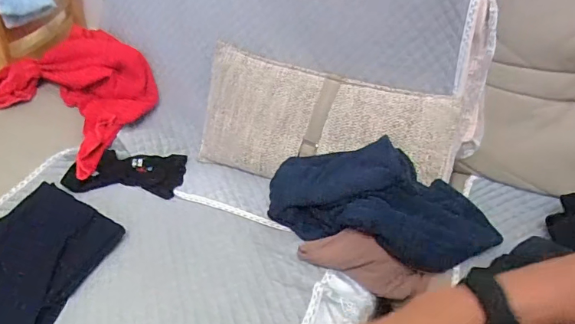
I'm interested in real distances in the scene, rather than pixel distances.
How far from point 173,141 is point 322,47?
49.5 cm

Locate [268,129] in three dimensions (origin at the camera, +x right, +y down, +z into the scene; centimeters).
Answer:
(-4.7, -7.9, 107.6)

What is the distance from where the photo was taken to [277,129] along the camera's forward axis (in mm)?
1068

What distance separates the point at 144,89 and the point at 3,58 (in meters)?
0.46

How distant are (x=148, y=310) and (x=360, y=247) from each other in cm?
42.7

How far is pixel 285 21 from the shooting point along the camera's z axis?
1121 millimetres

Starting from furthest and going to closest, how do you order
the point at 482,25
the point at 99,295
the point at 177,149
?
1. the point at 177,149
2. the point at 482,25
3. the point at 99,295

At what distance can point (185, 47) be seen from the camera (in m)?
1.25

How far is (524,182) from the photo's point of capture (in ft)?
3.35

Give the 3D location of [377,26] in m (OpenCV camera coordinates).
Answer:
(0.214, -0.324, 1.044)

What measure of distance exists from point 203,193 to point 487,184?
68.7cm

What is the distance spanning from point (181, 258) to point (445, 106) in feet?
2.22

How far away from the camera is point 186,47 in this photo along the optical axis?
1.25 meters

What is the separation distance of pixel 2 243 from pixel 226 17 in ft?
2.53

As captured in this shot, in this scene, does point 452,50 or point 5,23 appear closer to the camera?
point 452,50

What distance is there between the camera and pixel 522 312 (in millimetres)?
374

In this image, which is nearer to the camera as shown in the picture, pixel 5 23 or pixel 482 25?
pixel 482 25

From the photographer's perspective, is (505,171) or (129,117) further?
(129,117)

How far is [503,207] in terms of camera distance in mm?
998

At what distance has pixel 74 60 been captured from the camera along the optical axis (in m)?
1.30

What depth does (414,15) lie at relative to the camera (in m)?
1.01

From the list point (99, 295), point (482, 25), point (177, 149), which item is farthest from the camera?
point (177, 149)

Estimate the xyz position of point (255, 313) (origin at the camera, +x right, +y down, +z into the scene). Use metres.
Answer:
(-0.060, 0.282, 0.825)
